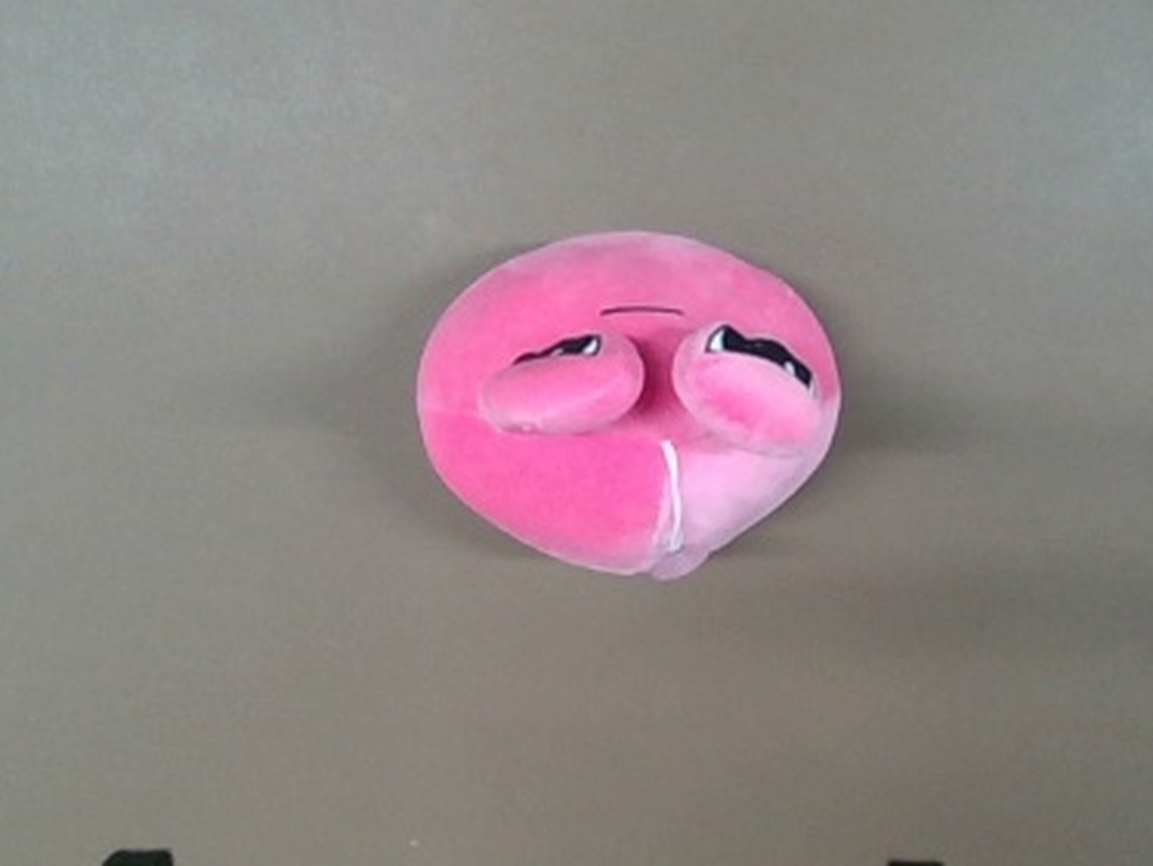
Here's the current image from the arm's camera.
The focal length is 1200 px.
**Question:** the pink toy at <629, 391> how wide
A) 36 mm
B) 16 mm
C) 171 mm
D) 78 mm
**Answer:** C

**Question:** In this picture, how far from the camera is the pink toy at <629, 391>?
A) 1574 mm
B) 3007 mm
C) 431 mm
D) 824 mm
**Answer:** C

